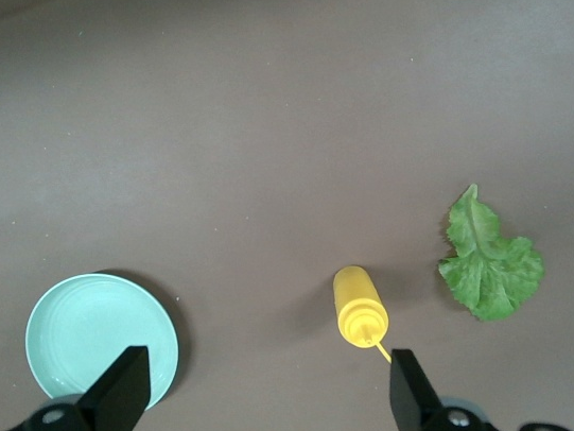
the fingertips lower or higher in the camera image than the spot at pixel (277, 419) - higher
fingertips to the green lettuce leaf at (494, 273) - 43 cm
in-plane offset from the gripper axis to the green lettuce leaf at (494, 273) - 26 cm right and 6 cm down
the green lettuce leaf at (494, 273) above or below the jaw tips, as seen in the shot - above
